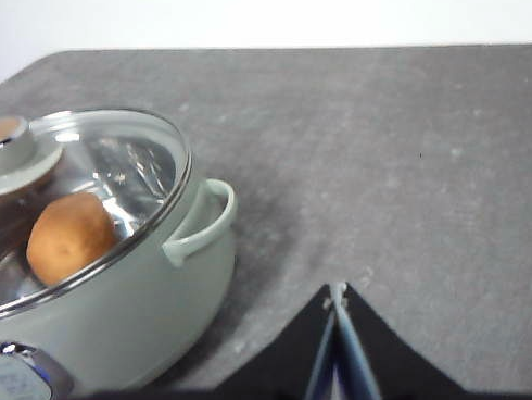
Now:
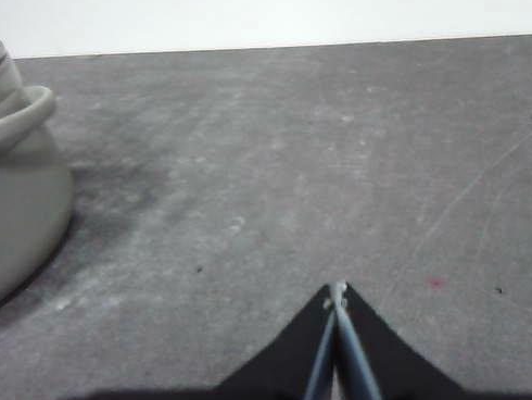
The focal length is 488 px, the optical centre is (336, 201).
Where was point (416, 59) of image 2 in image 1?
[523, 71]
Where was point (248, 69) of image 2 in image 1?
[354, 77]
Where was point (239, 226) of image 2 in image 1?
[369, 278]
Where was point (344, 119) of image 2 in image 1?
[454, 152]
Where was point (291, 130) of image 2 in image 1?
[404, 164]
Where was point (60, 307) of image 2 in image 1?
[237, 349]
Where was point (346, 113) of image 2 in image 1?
[455, 145]
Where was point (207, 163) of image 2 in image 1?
[332, 200]
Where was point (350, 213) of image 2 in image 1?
[467, 273]
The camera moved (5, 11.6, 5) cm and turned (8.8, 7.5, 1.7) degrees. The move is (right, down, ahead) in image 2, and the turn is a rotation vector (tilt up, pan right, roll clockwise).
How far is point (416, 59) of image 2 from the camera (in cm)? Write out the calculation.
Same point in image 1: (523, 71)
Lens distortion: small
With the camera's turn undone = (523, 71) rotated by (-8.8, -7.5, -1.7) degrees = (446, 148)
Disparity in y = 148 - 59 = 89 px
Pixels from centre = 148 - 201 = -53 px
Depth = (focal length * move down - pixels from centre * move ahead) / disparity = (488 * 11.6 - (-53) * 5) / 89 = (5660.8 - (-265)) / 89 = 5925.8 / 89 = 66.6 cm
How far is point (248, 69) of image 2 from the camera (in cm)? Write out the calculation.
Same point in image 1: (354, 77)
Lens distortion: small
With the camera's turn undone = (354, 77) rotated by (-8.8, -7.5, -1.7) degrees = (288, 155)
Disparity in y = 155 - 69 = 86 px
Pixels from centre = 155 - 201 = -46 px
Depth = (focal length * move down - pixels from centre * move ahead) / disparity = (488 * 11.6 - (-46) * 5) / 86 = (5660.8 - (-230)) / 86 = 5890.8 / 86 = 68.5 cm
